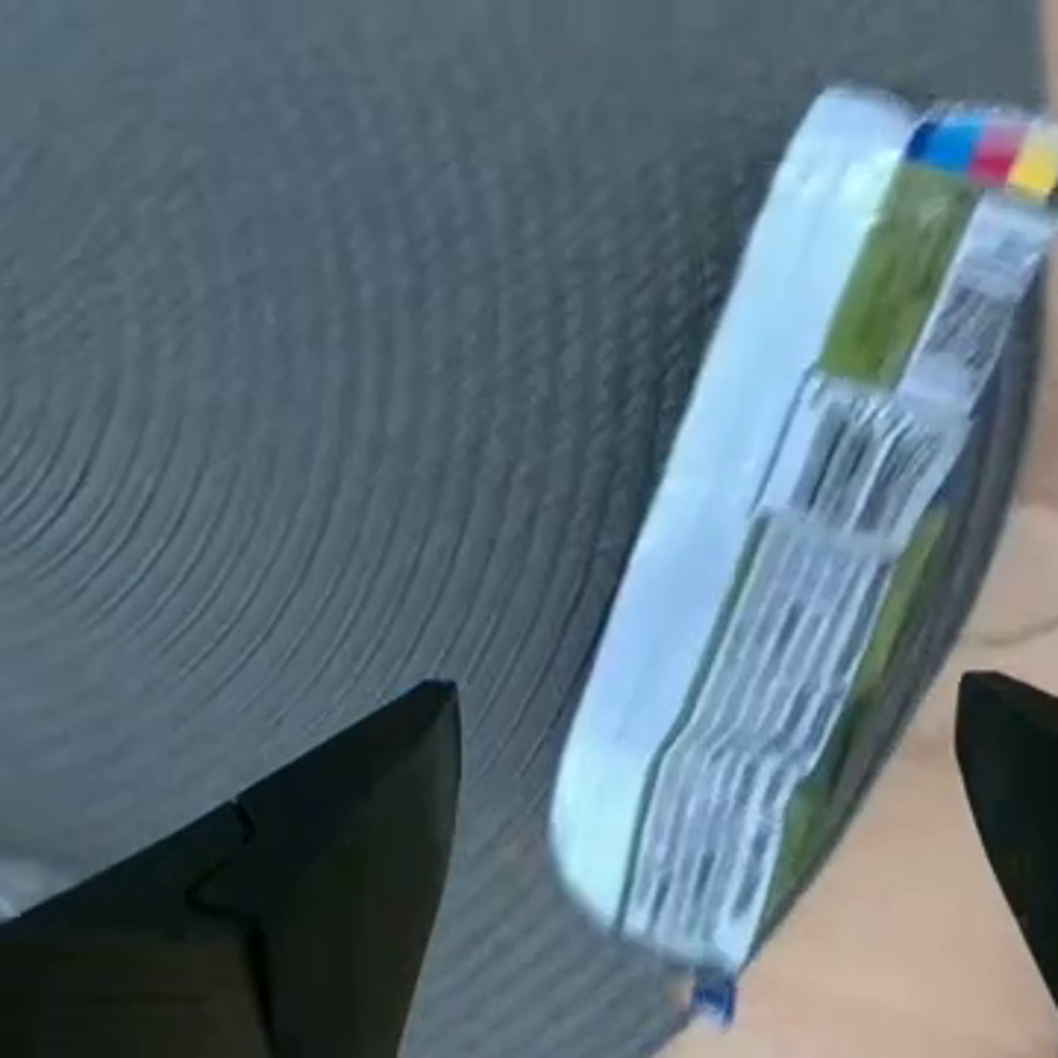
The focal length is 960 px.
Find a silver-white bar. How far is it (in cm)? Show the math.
Pixel: (800, 530)
Edge pixels: (661, 949), (976, 110)
Span in the image = sqrt((976 - 661)^2 + (949 - 110)^2) = 896 px
Actual span: about 12.2 cm
Depth = focal length * actual span / span in the image = 960 * 12.2 / 896 = 13.1 cm
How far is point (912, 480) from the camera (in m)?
0.122
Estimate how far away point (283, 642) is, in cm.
16.2
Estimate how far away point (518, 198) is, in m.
0.146
